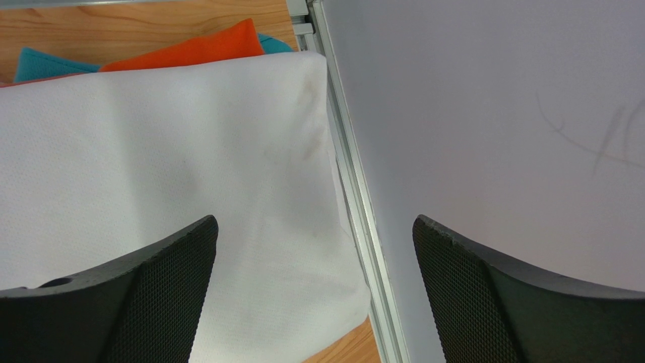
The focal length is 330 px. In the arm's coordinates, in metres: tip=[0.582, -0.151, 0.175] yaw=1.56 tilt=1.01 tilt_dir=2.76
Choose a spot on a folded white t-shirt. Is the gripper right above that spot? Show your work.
Folded white t-shirt: at (151, 174)
Spot straight below the gripper: (271, 211)
Gap right in the picture ≈ -0.065 m
Gap up in the picture ≈ 0.022 m
Picture right, in the arm's axes = (cos(yaw), sin(yaw)) = (cos(1.56), sin(1.56)) = (0.011, 1.000)
Picture up, in the arm's axes = (-sin(yaw), cos(yaw)) = (-1.000, 0.011)
Move = gap right × picture right + gap up × picture up = -0.065 × (0.011, 1.000) + 0.022 × (-1.000, 0.011) = (-0.023, -0.065) m
New position = tip + move = (0.582, -0.151) + (-0.023, -0.065) = (0.559, -0.216) m
Distance to move = √((-0.023)² + (-0.065)²) = 0.069 m
Lined up (within 0.02 m)? 0.069 ≥ 0.02, so no
